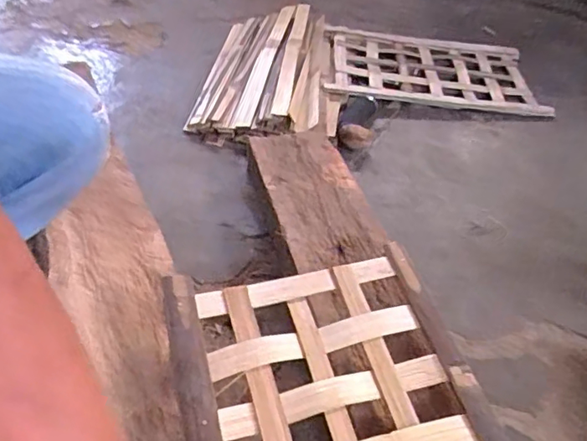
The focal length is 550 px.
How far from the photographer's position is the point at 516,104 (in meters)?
0.864

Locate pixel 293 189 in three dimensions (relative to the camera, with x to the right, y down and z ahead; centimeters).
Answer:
(0.0, -3.7, 65.0)

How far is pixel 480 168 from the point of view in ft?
2.448

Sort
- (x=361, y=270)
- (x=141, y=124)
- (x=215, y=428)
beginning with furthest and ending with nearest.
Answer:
(x=141, y=124) → (x=361, y=270) → (x=215, y=428)

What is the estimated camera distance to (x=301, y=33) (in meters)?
1.035

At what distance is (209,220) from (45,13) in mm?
717

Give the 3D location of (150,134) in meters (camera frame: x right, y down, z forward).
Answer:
(-0.211, -0.127, 0.827)

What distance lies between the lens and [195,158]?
78.5 centimetres

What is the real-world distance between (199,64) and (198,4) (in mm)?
278

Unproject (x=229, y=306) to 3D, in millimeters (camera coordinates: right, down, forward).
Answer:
(-54, 73, 472)

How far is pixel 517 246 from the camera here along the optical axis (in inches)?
25.67

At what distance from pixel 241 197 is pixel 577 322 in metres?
0.405

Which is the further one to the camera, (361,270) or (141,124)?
(141,124)

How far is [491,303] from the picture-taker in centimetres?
58.5

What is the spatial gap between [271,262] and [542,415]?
0.300 meters

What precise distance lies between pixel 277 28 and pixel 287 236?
1.773 feet

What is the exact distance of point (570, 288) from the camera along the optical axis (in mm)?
597

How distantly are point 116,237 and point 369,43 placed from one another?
2.032 ft

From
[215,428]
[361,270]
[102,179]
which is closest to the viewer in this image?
[215,428]

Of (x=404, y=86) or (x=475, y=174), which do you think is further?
(x=404, y=86)

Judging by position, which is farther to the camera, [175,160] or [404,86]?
[404,86]

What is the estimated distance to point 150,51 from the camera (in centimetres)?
102.4

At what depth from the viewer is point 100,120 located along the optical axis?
0.432 meters
